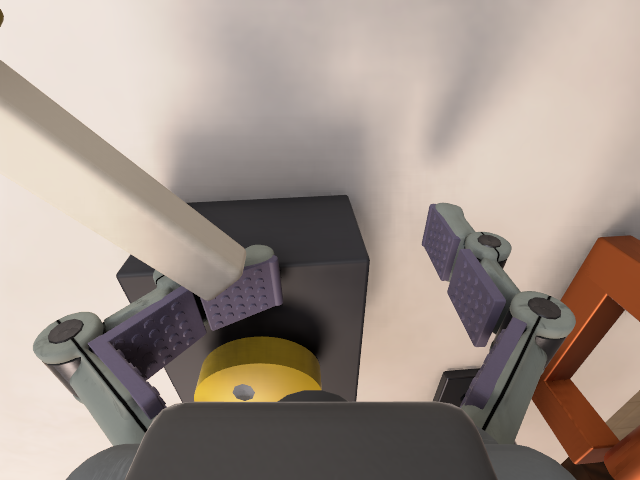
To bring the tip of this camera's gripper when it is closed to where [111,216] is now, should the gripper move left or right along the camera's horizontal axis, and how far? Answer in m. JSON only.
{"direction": "left", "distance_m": 0.044}

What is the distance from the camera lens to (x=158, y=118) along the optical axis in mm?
141

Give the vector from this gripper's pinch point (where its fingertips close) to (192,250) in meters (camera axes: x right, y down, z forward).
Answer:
(-0.030, 0.007, -0.071)

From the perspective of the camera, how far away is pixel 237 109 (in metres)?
0.142

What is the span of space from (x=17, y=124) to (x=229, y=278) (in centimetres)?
4.7

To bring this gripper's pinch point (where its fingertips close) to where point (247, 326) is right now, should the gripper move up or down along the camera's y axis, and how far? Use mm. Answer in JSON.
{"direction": "down", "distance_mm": 43}

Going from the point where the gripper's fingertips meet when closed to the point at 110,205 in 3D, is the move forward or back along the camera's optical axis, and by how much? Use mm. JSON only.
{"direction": "back", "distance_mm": 78}

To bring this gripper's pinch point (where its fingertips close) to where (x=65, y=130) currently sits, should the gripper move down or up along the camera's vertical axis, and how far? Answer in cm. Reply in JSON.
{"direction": "up", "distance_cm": 1.7}

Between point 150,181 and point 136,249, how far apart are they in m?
0.016

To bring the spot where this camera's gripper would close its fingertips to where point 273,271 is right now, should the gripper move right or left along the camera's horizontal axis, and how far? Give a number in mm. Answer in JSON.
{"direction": "left", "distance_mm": 17}

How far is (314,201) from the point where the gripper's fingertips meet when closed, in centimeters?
2.9

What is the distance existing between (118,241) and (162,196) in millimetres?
13

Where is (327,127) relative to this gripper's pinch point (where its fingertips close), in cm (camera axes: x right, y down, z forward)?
(0.3, -5.1, 1.0)

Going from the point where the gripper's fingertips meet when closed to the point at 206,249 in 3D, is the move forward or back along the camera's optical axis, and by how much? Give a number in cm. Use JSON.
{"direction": "back", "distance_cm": 6.9}

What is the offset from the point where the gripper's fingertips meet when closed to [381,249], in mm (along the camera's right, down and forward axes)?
(38, 10, 55)

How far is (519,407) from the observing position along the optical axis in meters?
0.070

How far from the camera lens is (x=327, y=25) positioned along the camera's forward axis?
0.414 feet

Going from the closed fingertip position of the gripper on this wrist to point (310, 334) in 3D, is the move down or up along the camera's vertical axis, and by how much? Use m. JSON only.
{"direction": "down", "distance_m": 0.049}

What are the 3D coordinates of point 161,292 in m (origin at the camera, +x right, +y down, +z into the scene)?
(-0.048, 0.016, 0.093)

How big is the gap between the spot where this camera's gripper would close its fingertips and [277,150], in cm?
4.9
